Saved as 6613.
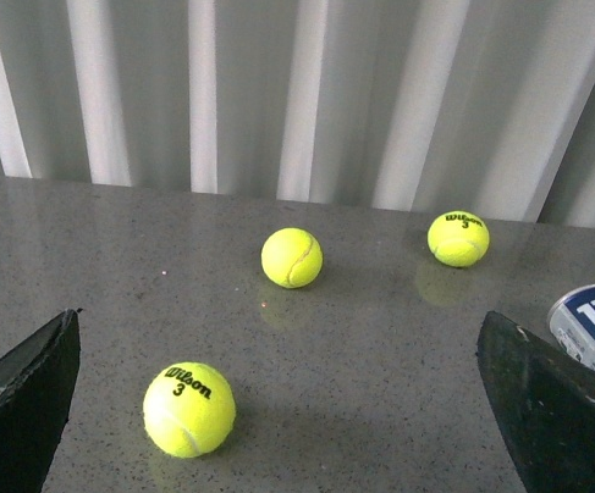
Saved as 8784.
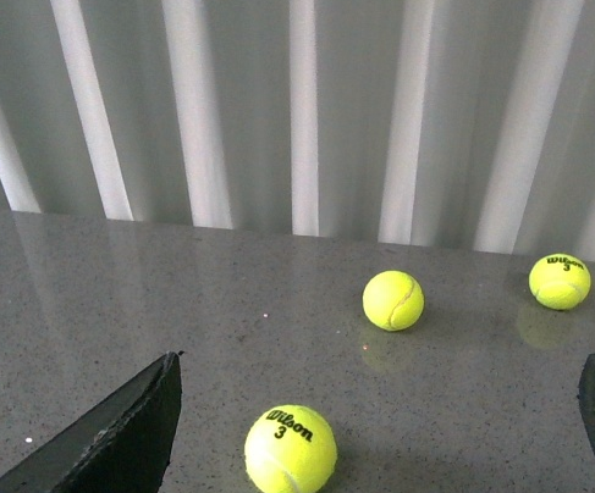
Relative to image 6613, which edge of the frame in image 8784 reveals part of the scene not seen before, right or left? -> left
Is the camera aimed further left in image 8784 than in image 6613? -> yes
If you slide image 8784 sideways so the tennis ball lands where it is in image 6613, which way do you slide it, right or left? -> left
